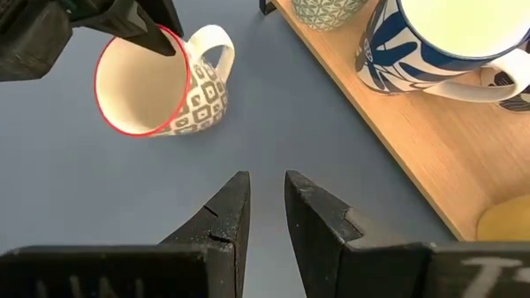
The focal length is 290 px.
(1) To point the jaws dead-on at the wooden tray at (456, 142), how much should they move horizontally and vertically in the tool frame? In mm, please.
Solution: The alignment correction needed for the wooden tray at (456, 142) in the gripper's frame is 191 mm to the right and 42 mm down.
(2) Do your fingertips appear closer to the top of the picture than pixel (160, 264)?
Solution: Yes.
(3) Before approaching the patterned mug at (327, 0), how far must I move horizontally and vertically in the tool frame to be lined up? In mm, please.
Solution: It's 55 mm to the right and 80 mm up in the gripper's frame.
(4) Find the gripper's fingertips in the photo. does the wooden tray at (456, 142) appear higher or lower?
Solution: The wooden tray at (456, 142) is higher in the photo.
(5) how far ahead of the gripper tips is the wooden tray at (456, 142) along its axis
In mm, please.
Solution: 158 mm in the pointing direction.
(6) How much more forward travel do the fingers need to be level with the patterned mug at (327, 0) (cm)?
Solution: 16.0 cm in the pointing direction.
